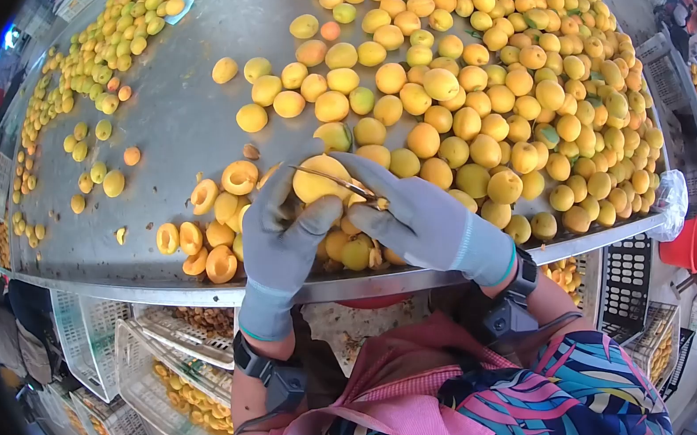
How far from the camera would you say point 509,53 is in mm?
342

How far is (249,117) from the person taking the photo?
0.356m

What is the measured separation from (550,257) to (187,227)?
53.8 cm

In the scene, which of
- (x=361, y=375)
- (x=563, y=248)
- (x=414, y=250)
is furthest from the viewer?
(x=361, y=375)

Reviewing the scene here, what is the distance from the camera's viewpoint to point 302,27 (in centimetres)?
35.6

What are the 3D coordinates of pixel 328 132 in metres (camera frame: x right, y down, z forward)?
(-0.027, -0.109, 0.342)

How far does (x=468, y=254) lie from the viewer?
206mm

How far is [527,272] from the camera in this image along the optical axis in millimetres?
214

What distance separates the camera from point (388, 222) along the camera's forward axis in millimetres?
210

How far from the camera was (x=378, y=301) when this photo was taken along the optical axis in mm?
496

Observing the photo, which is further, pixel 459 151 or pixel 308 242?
pixel 459 151

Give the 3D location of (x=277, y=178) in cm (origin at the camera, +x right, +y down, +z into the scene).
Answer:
(-5.7, -3.1, 21.3)

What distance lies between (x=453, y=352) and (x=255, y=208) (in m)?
0.346

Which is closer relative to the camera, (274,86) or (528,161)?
(528,161)

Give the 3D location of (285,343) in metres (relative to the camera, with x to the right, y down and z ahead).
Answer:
(-0.065, 0.125, 0.247)

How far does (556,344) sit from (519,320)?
0.086m

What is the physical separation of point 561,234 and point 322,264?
40.2cm

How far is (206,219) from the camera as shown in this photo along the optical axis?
1.232 ft

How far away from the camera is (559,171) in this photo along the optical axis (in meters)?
0.337

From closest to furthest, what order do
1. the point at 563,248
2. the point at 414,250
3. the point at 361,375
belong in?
the point at 414,250
the point at 563,248
the point at 361,375

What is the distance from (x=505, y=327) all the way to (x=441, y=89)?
292 mm

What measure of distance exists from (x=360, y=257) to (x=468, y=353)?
22.6 centimetres

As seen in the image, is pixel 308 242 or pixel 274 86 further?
pixel 274 86
